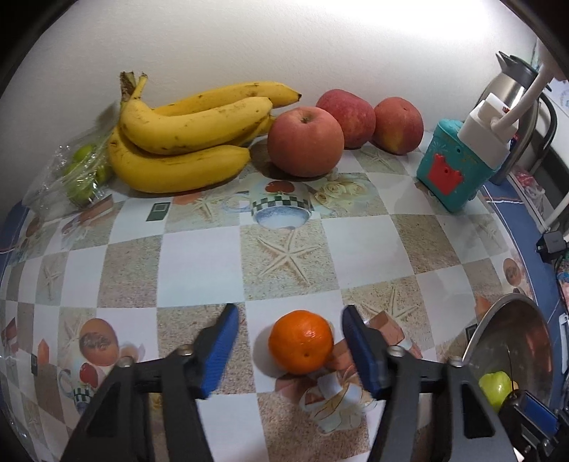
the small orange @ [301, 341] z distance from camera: 10.4cm
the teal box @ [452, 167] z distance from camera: 17.0cm
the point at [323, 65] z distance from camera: 21.3cm
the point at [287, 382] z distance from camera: 11.9cm
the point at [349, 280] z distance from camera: 15.5cm
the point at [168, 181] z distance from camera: 17.3cm
